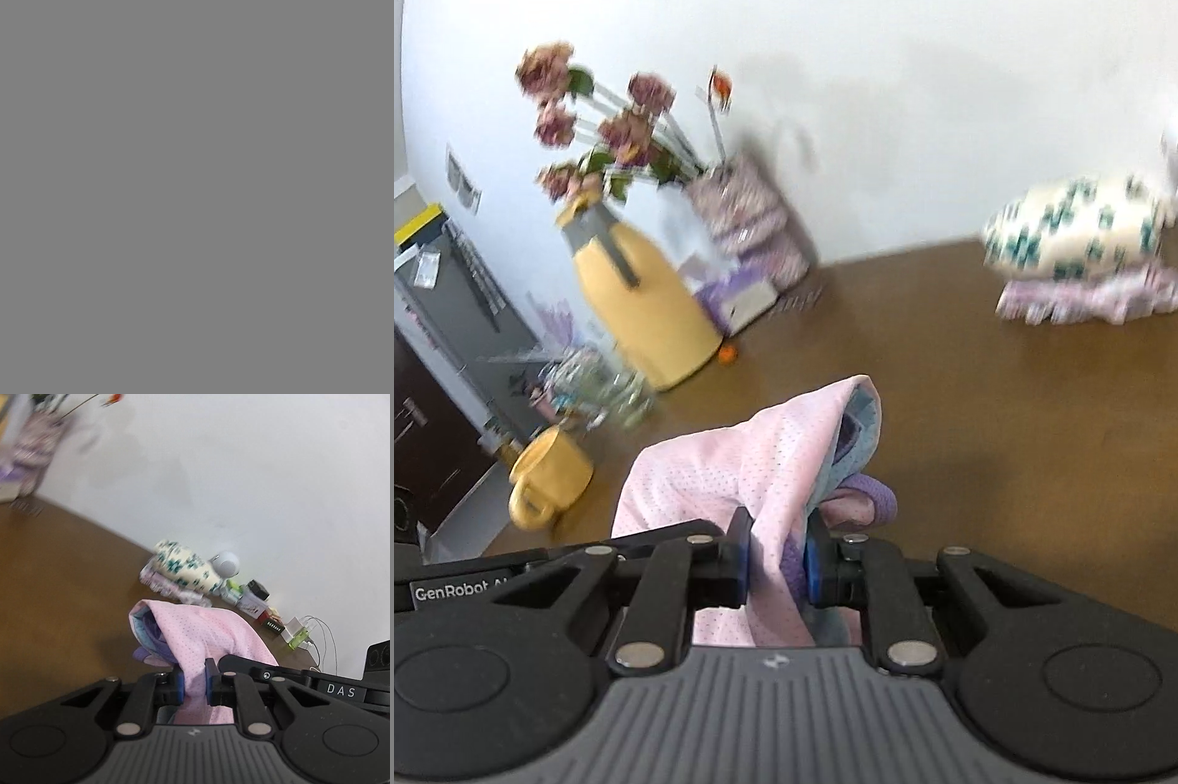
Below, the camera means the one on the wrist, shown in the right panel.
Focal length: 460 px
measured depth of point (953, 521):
10.3 in
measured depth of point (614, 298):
24.0 in
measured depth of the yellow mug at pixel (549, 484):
20.8 in
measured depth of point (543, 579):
3.0 in
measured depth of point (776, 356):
22.9 in
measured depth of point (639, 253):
23.8 in
